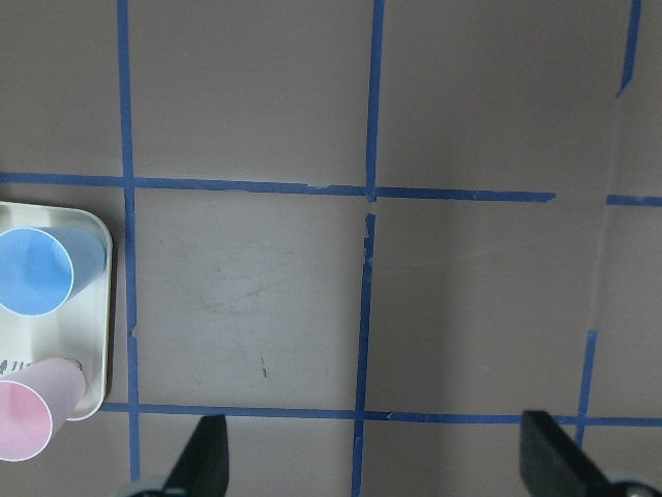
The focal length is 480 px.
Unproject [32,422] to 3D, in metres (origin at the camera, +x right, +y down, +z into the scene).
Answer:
(-0.295, 0.169, 0.467)

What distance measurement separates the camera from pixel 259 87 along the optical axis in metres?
0.462

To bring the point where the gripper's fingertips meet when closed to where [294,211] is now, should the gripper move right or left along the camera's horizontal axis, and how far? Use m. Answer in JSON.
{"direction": "left", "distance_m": 0.052}

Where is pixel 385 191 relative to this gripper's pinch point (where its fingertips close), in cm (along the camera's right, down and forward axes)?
(3.9, -11.7, 31.9)

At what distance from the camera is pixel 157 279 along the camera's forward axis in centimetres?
49.1

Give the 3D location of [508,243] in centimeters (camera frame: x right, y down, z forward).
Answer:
(17.8, -0.7, 49.0)

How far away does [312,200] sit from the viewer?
48.0 cm

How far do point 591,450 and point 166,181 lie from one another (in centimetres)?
53.8

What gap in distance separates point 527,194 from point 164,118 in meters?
0.365

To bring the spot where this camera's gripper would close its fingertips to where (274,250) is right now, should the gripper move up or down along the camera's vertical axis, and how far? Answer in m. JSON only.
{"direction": "up", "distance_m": 0.058}

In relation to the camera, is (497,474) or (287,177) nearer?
(287,177)

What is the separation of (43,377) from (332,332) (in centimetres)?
27.7

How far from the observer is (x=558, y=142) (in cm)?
47.4

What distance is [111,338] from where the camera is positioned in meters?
0.501

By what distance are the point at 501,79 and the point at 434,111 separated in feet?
0.230

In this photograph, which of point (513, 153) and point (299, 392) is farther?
point (299, 392)

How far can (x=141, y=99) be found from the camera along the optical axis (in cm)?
46.2

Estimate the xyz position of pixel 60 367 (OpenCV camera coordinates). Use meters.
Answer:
(-0.273, 0.116, 0.477)

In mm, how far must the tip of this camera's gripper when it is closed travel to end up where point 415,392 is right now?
375

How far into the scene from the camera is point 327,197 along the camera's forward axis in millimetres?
480

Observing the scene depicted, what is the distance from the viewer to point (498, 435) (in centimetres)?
52.4

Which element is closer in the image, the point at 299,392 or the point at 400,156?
the point at 400,156

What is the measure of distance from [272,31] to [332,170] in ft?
0.463

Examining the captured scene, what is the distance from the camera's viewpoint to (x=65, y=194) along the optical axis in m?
0.476

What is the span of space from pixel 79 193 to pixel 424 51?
0.365 metres
